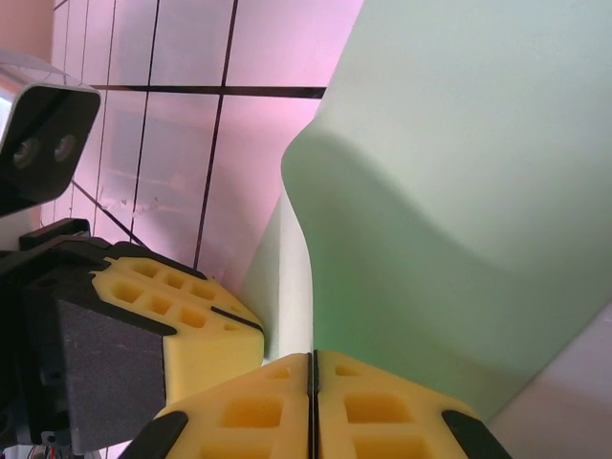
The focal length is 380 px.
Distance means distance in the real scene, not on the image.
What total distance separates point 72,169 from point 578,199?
0.152 m

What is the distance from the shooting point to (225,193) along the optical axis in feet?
0.564

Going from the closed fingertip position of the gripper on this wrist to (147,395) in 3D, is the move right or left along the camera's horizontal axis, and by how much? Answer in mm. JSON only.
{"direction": "left", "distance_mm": 52}

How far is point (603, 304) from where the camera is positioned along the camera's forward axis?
0.231 ft

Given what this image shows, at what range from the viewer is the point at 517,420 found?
8.1 centimetres

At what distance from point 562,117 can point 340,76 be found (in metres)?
0.066

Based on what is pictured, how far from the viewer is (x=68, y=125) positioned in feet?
0.398

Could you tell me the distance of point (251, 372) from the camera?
7.8 cm

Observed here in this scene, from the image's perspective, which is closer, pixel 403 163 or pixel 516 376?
pixel 516 376

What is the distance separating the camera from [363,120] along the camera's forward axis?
0.113 metres

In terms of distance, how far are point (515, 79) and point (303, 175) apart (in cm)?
7.0

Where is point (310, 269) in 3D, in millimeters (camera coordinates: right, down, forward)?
(2, 12, 129)

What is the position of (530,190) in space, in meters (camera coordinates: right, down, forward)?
(0.048, -0.009, 0.080)

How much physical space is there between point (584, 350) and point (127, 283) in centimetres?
13.1

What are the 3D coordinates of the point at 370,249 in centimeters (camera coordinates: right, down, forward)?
(1.9, 0.5, 11.1)

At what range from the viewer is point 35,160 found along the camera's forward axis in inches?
4.49

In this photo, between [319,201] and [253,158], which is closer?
[319,201]

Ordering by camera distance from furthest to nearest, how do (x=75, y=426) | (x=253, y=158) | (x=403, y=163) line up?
(x=253, y=158)
(x=75, y=426)
(x=403, y=163)

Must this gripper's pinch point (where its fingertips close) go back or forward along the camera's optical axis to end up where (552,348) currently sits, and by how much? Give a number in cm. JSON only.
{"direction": "back", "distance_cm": 1.7}

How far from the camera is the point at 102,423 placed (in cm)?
12.3

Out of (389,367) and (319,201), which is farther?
(319,201)

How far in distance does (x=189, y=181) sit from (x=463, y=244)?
0.493ft

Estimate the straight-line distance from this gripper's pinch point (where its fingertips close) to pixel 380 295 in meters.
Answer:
0.029

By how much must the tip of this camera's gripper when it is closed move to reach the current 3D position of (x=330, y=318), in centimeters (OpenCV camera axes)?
(0.6, -0.7, 2.9)

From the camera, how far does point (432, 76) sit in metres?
0.097

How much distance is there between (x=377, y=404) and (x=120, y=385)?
88 millimetres

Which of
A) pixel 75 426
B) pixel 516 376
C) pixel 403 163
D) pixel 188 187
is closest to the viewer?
pixel 516 376
